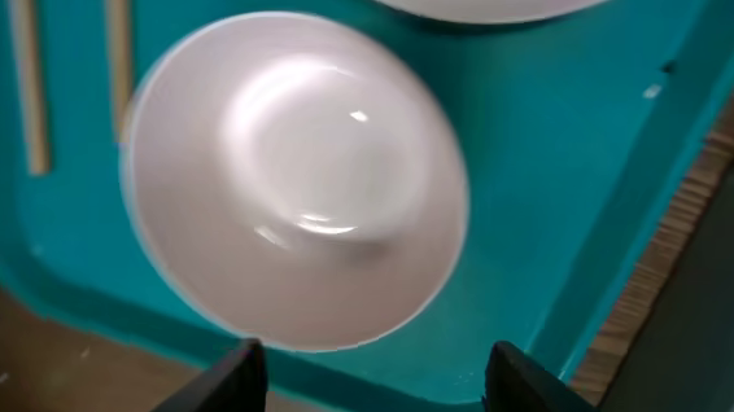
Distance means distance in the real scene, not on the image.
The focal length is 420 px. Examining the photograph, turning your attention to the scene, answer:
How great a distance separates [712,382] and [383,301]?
0.123 m

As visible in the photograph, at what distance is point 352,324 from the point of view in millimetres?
168

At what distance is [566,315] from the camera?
18.3 centimetres

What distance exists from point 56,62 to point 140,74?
4.2 centimetres

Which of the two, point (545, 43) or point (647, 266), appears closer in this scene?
point (545, 43)

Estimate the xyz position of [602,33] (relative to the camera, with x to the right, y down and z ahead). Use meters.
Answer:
(0.086, -0.063, 0.152)

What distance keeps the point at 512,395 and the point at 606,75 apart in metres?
0.132

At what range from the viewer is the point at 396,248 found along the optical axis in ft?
0.600

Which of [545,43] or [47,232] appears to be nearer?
[545,43]

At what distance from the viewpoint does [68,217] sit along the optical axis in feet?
0.721

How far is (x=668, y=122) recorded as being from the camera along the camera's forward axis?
0.152 m

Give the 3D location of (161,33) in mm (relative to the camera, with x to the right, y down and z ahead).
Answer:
(-88, -74, 181)

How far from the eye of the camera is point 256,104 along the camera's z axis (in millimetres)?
168

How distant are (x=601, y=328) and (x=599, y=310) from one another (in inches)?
1.02

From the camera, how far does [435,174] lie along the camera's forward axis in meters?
0.160

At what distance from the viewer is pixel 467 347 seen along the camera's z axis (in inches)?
7.97

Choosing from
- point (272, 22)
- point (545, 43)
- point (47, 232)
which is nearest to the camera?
point (272, 22)

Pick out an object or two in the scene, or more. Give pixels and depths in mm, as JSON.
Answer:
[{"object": "white bowl", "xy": [293, 171], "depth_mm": 182}]
